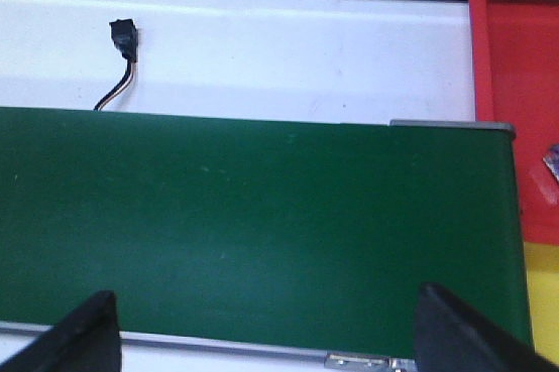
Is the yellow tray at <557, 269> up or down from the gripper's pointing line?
down
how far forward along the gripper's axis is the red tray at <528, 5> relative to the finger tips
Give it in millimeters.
373
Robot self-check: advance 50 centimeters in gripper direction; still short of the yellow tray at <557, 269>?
no
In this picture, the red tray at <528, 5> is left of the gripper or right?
right
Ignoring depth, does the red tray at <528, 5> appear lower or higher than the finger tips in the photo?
higher
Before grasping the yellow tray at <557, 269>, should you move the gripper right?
yes
